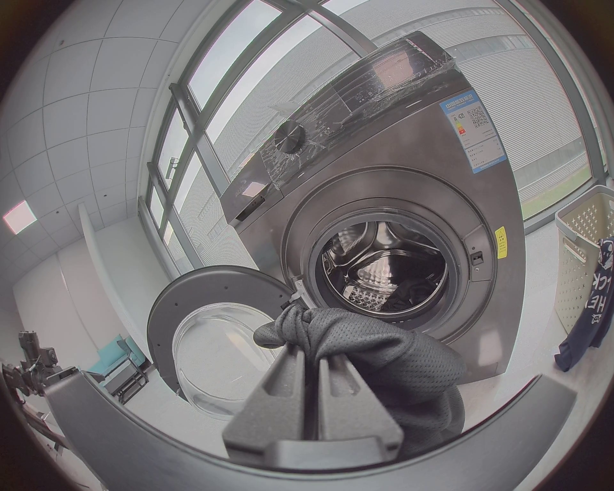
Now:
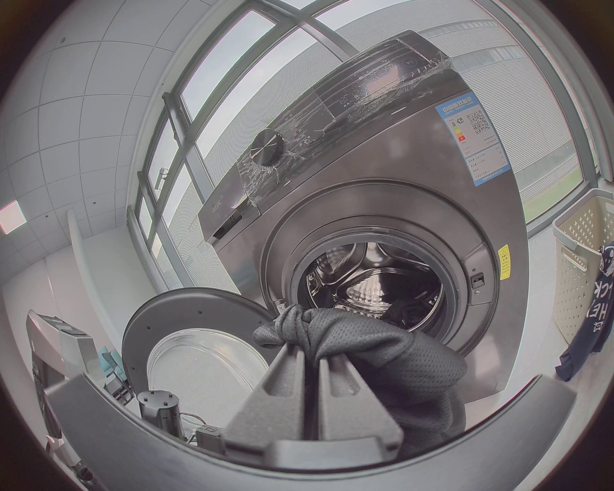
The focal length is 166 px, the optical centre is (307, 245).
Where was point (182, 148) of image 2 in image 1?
[192, 137]
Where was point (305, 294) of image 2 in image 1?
[321, 271]
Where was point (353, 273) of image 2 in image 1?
[364, 254]
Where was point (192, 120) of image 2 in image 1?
[201, 109]
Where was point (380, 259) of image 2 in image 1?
[390, 242]
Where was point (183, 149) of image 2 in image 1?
[193, 138]
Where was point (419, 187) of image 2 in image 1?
[424, 173]
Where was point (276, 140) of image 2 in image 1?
[299, 130]
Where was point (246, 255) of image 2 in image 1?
[268, 235]
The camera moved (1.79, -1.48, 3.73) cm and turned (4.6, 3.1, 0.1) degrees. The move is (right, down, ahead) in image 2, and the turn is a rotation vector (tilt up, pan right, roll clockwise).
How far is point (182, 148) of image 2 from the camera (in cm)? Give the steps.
Same point in image 1: (192, 137)
Lens distortion: too large to triangulate
Depth by eye ≈ 124.3 cm
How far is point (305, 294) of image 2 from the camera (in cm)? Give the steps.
Same point in image 1: (321, 271)
Lens distortion: small
Corrected for the turn = (321, 271) rotated by (-4.6, -3.1, -0.1) degrees = (312, 285)
Disparity in y = 285 − 294 = -9 px, too small to triangulate
Depth by eye ≈ 38.2 cm
